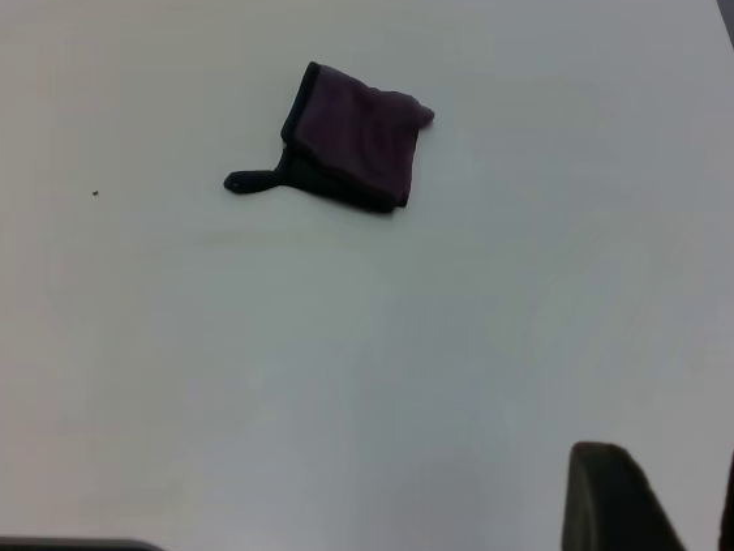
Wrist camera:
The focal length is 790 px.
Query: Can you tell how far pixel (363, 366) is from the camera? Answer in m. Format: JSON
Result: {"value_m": 0.513}
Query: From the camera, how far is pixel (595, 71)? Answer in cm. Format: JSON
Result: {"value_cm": 67.7}
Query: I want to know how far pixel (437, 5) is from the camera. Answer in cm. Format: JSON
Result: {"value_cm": 70.8}
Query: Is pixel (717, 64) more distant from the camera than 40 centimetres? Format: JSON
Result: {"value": true}
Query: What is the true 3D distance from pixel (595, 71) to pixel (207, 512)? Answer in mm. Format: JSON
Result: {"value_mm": 473}
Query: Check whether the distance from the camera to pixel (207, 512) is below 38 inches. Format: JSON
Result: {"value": true}
